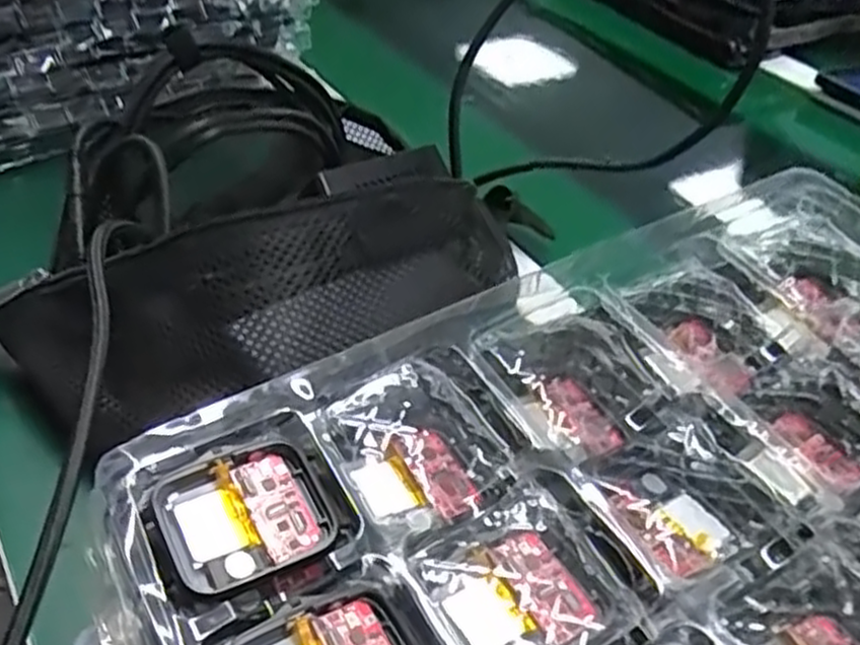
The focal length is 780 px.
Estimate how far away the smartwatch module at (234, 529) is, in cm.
20.3
